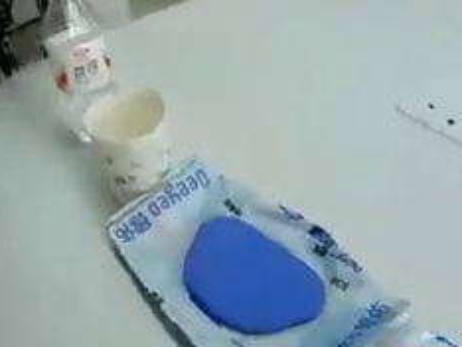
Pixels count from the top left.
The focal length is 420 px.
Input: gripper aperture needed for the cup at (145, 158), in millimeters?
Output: The cup at (145, 158) is roughly 52mm across.
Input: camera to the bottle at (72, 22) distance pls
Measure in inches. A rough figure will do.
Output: The bottle at (72, 22) has a depth from the camera of 13in.
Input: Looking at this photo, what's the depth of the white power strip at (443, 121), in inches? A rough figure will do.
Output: The white power strip at (443, 121) appears at a camera distance of 16in.
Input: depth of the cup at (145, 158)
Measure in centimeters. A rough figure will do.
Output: The camera sees the cup at (145, 158) at a depth of 31cm.
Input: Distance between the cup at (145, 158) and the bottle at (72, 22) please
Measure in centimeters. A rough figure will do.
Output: The cup at (145, 158) and the bottle at (72, 22) are 15cm apart.
